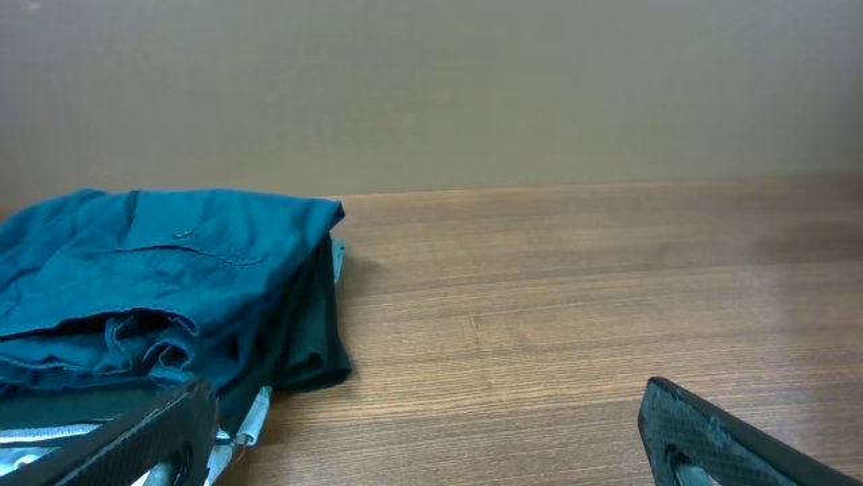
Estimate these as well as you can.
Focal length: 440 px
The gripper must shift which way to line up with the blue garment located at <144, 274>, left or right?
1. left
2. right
1
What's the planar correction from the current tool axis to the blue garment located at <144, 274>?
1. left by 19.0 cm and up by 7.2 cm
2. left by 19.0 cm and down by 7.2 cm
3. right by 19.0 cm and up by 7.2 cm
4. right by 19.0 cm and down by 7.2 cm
2
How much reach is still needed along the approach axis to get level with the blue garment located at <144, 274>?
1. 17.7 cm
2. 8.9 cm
1
